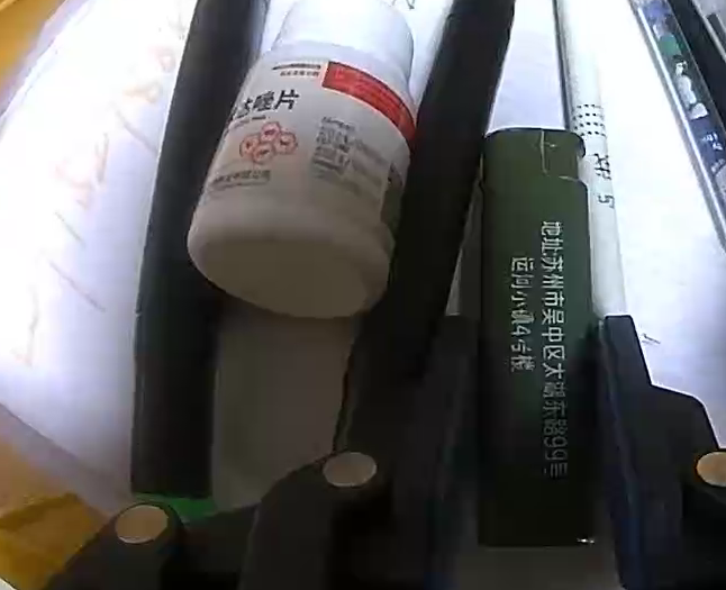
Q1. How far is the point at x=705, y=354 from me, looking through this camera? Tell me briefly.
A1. The camera is 132 millimetres from the point at x=705, y=354.

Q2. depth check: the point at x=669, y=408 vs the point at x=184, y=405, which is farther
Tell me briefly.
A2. Farther: the point at x=184, y=405

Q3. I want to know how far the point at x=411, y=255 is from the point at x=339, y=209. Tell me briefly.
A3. ~22 millimetres

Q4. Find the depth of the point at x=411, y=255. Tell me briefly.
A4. Maybe 122 millimetres.

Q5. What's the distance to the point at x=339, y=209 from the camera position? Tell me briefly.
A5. Estimated at 104 millimetres.

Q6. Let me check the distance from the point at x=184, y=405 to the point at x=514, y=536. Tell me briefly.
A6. roughly 60 millimetres

